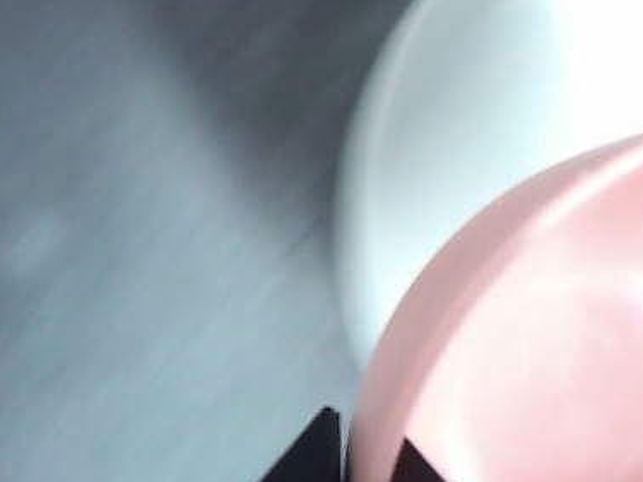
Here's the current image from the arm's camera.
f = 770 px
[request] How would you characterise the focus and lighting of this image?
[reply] Blurry, with an overexposed bright area at the upper right
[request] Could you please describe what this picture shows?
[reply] A pink, rounded dish is seen close to the camera at the dark gripper tips, overlapping a white, rounded dish that rests on a grey surface.
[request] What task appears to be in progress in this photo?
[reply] Moving a pink dish near a white one
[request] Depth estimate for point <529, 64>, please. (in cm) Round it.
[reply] 25 centimeters
